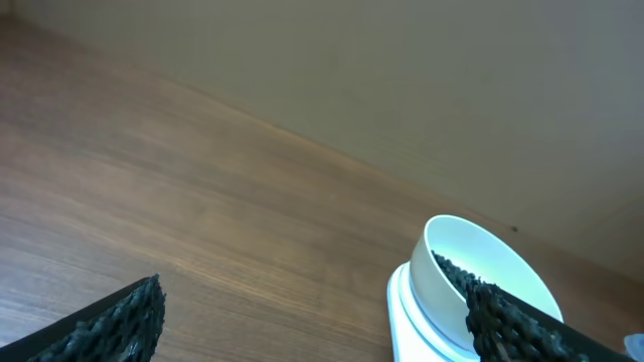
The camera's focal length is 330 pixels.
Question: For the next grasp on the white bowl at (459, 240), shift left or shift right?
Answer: right

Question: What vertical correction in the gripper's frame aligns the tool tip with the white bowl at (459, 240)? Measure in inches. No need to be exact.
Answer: down: 7 in

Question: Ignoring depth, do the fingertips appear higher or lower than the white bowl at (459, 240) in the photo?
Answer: lower

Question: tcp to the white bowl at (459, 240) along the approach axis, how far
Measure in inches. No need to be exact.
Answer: ~11 in

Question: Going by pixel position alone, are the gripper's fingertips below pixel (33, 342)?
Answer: no

